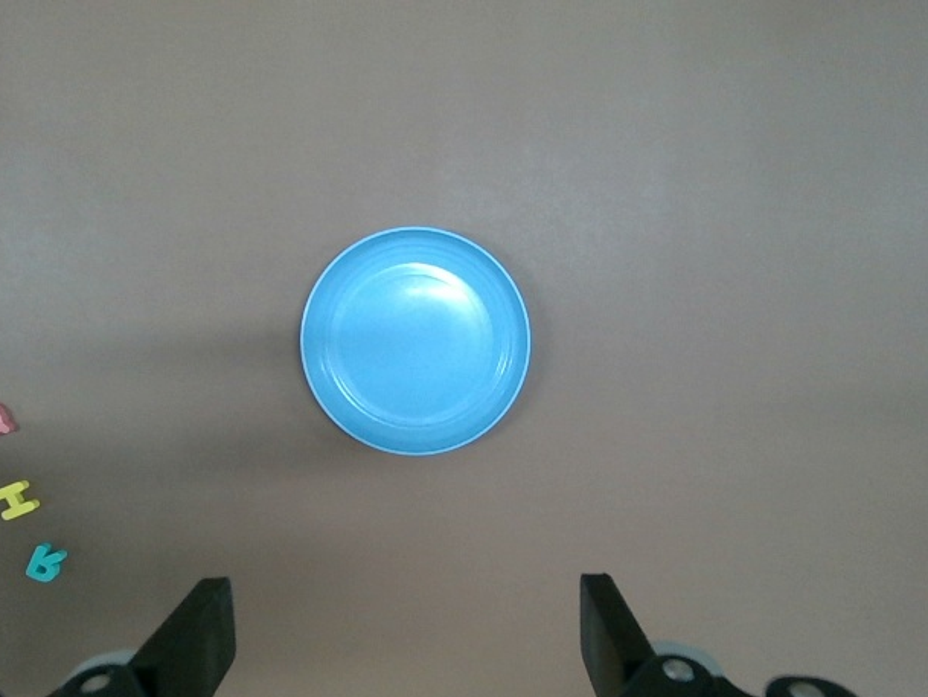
Are the gripper fingertips closer than 80 cm to the blue plate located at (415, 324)? Return a boolean.
true
